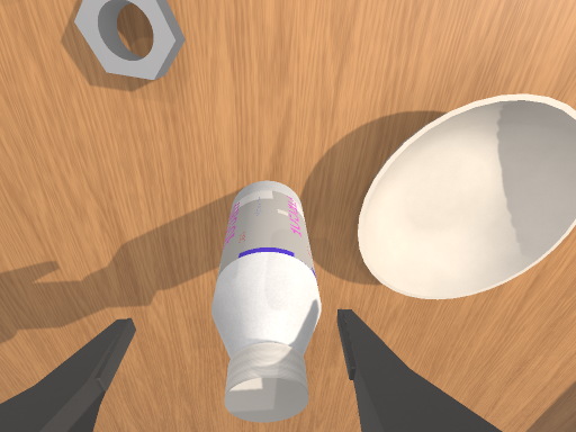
- the bottle seen at (266, 304) distance from lens (centimetres): 12
- direct distance the bowl seen at (473, 198)–the nut seen at (114, 50) (centimetres): 24
- the bowl seen at (473, 198) camera distance (centimetres): 22
- relative depth the surface at (442, 384) wrt the nut seen at (114, 50) (centimetres): 21
- how much farther the surface at (412, 284) is than the surface at (411, 122) (centimetres): 3
- the surface at (532, 344) distance to camera (centimetres): 32
- additional distance the surface at (439, 264) beyond the surface at (186, 140) (centimetres): 5
